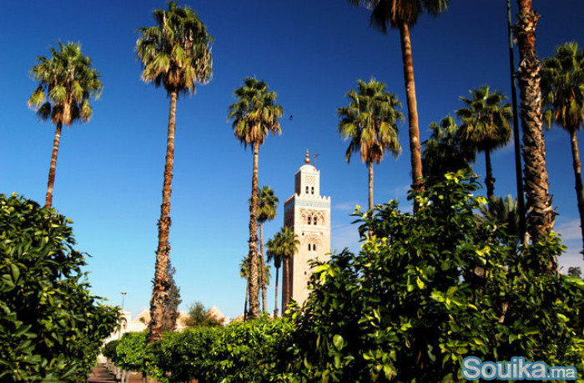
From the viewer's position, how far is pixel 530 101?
8.68 m

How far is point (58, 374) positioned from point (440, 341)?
401 centimetres

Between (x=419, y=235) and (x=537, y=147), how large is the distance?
4663 mm

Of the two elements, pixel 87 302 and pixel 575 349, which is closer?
pixel 575 349

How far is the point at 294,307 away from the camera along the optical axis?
623 centimetres

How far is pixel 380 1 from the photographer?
42.7 ft

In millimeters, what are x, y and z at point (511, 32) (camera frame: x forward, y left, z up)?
(9688, -4604, 3337)

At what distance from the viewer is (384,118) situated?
2862cm

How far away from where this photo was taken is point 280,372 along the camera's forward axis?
5965 mm

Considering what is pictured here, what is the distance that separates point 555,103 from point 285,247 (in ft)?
122

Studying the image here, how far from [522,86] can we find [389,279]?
5.90 metres

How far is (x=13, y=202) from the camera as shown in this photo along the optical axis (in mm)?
5426

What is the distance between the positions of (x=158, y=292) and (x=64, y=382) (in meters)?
13.7

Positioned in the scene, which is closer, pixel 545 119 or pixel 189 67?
pixel 189 67

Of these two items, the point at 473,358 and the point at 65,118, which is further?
the point at 65,118

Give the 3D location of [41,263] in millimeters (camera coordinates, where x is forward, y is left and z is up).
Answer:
(4855, 2632, -753)

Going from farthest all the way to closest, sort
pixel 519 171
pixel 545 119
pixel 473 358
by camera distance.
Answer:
pixel 545 119 > pixel 519 171 > pixel 473 358

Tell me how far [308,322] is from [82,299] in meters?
3.05

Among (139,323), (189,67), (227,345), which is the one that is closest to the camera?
(227,345)

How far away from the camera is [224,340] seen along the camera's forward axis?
514 inches

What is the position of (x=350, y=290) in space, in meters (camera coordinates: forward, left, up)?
(5.22, -0.66, -1.12)

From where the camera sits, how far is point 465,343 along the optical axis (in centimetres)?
442

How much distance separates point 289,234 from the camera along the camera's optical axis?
57844 millimetres
